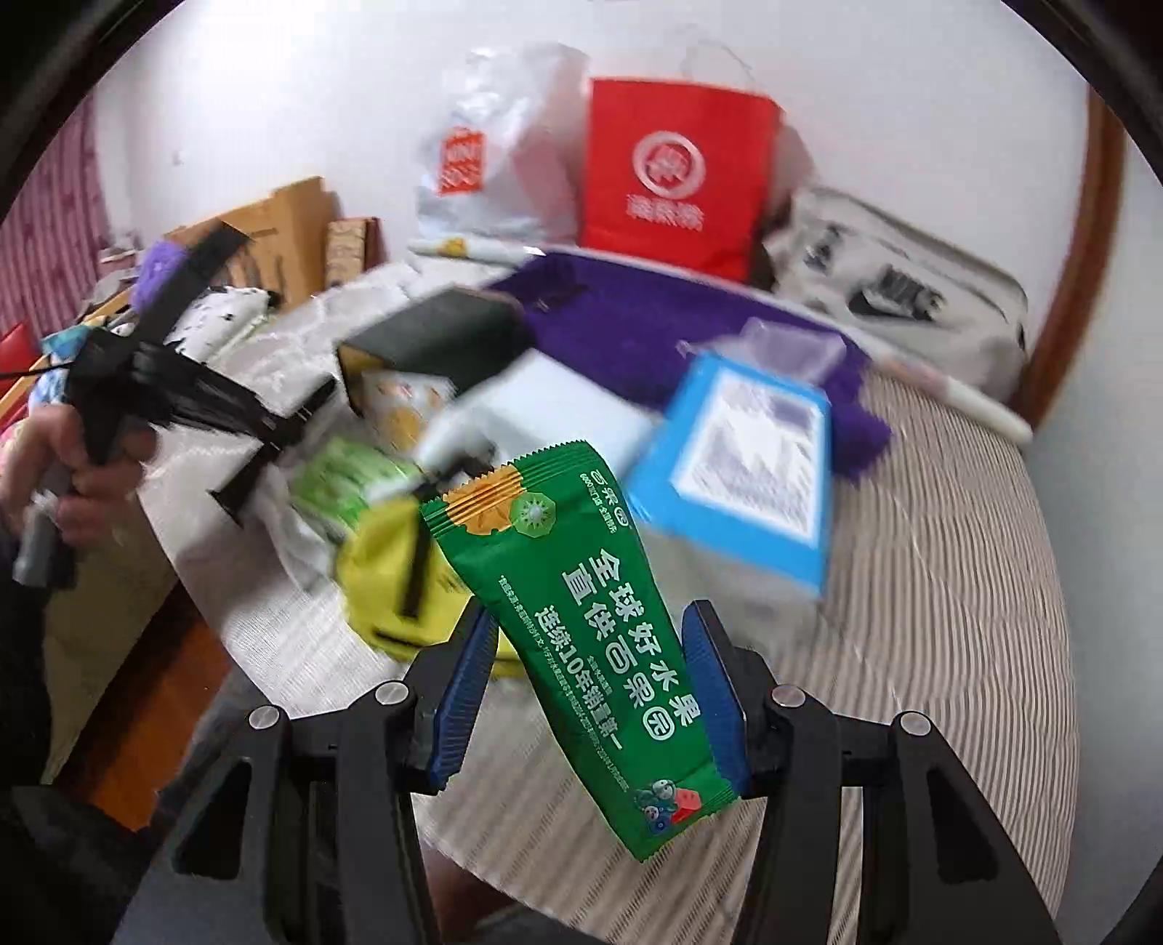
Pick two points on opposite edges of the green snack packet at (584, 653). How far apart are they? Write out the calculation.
Real span ≈ 4.0 cm
Edges: (532, 685), (664, 605)
Apparent span = √((664 - 532)² + (685 - 605)²) = 154 px
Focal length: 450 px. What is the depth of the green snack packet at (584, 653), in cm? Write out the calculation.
Distance = focal length × real span / apparent span = 450 × 4.0 / 154 = 11.7 cm
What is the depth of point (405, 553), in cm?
18.7
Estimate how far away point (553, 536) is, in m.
0.114
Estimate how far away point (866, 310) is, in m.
0.404
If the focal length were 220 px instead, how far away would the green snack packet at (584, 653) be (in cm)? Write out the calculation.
Distance = focal length × real span / apparent span = 220 × 4.0 / 154 = 5.7 cm
